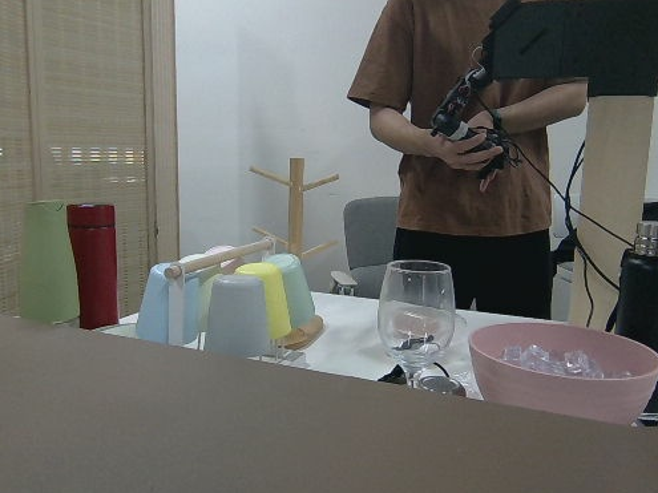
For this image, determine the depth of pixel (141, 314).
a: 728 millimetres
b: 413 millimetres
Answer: a
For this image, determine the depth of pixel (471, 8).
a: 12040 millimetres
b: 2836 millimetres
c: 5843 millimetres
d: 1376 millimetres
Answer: d
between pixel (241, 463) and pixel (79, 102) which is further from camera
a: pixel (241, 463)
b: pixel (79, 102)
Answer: b
